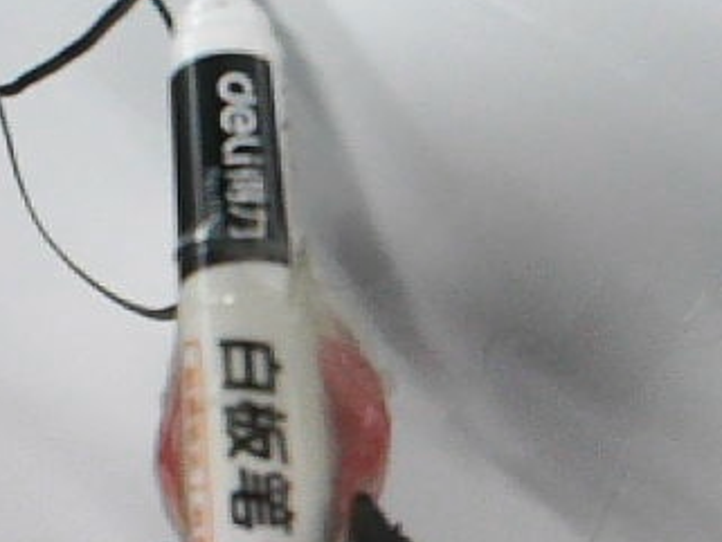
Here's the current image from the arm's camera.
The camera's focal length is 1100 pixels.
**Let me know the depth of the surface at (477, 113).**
Approx. 14.5 centimeters

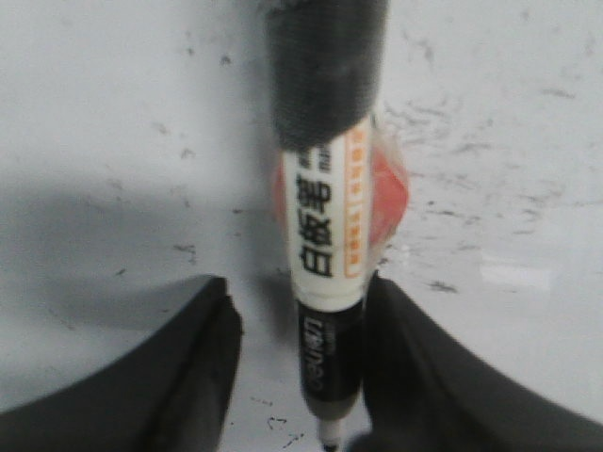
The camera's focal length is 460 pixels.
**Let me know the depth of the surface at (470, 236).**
Approx. 11.2 centimeters

